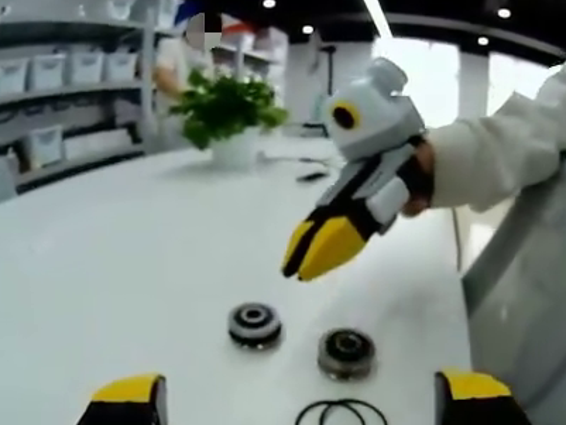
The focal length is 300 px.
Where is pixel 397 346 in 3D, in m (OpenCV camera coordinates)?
(0.092, 0.108, 0.213)

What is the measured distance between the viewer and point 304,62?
196.27 inches

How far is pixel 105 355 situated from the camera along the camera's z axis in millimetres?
192

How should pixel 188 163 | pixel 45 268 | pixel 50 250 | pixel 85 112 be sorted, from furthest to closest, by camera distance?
pixel 85 112 > pixel 188 163 > pixel 50 250 > pixel 45 268

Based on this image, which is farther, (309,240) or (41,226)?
(41,226)

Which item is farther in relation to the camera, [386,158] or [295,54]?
[295,54]

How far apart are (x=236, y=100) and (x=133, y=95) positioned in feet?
7.790

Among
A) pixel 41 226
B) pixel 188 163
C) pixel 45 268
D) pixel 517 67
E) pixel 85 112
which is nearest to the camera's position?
pixel 45 268

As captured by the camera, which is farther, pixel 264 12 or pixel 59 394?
pixel 264 12

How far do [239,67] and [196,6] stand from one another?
1052 mm

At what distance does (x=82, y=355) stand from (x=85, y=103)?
2865 mm

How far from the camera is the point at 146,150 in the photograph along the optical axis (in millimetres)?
2308

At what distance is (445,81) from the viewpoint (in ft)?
14.178

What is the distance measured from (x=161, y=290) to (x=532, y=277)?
15.10 inches

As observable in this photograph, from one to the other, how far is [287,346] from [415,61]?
18.268 ft

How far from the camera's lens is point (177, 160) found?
1.111m

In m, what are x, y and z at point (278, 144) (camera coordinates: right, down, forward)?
(-0.022, -0.336, 1.463)

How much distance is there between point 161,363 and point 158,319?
5.6 centimetres

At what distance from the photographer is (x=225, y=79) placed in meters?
0.816

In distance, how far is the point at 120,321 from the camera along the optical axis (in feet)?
0.767

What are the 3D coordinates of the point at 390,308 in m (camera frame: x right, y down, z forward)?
(0.102, 0.091, 0.263)

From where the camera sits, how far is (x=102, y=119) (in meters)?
2.435

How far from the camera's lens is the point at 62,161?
1.842 meters
